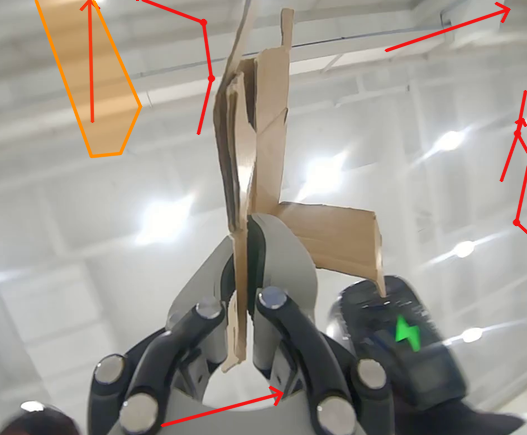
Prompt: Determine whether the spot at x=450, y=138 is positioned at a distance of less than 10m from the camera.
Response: yes

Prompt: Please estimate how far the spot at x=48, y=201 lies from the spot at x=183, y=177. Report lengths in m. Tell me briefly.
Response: It comes to 1.91m.

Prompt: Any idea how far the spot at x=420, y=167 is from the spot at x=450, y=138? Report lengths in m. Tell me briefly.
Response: I'd say 0.65m.

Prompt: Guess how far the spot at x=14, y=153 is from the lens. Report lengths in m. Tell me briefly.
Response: That's 3.23m.

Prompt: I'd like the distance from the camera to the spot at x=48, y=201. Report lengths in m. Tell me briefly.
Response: About 3.37m from the camera.

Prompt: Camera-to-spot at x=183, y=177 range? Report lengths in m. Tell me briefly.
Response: The spot at x=183, y=177 sits about 3.85m away.

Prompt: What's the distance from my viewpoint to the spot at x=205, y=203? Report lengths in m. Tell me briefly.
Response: Approximately 3.94m.

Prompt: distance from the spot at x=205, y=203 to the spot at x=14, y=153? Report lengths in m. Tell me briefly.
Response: 2.71m or so.

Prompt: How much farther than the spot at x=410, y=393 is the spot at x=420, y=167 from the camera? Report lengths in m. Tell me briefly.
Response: About 4.16m.

